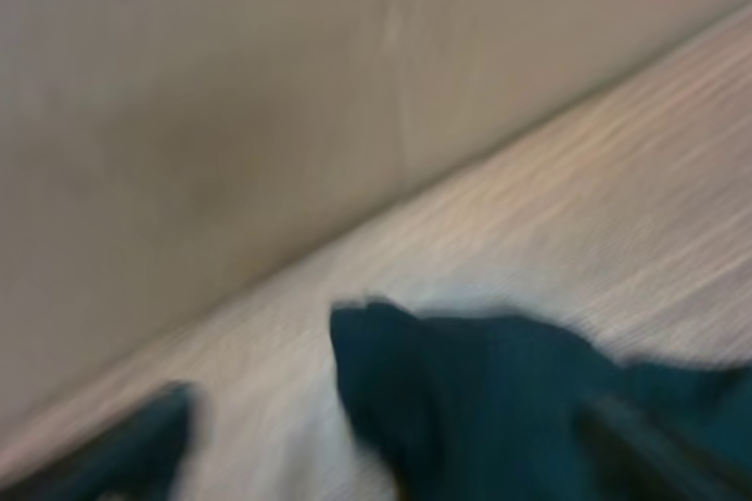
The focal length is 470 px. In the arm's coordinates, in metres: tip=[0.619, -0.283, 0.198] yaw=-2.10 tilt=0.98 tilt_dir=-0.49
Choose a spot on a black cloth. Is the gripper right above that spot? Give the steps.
Black cloth: at (500, 413)
Where the gripper would land: (412, 471)
Offset right in the image ≈ 0.049 m
Offset up in the image ≈ 0.029 m
Image right, in the arm's axes = (cos(yaw), sin(yaw)) = (cos(-2.10), sin(-2.10)) = (-0.505, -0.863)
Image up, in the arm's axes = (-sin(yaw), cos(yaw)) = (0.863, -0.505)
Move = offset right × image right + offset up × image up = 0.049 × (-0.505, -0.863) + 0.029 × (0.863, -0.505) = (0.000, -0.057) m
Target = tip + move = (0.619, -0.283) + (0.000, -0.057) = (0.619, -0.340) m
Length of the move = √(0.000² + (-0.057)²) = 0.057 m
Lined up (within 0.02 m)? 0.057 ≥ 0.02, so no
